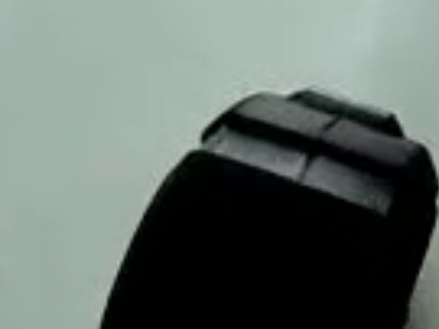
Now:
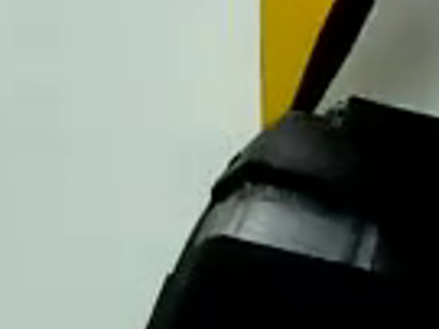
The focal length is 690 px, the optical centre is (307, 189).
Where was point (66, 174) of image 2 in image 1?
[113, 163]
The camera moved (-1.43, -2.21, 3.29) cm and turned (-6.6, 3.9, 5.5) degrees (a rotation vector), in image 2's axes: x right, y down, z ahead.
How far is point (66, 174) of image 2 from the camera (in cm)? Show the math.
In image 1: (113, 163)
Lens distortion: too large to triangulate
Estimated depth: about 17.8 cm
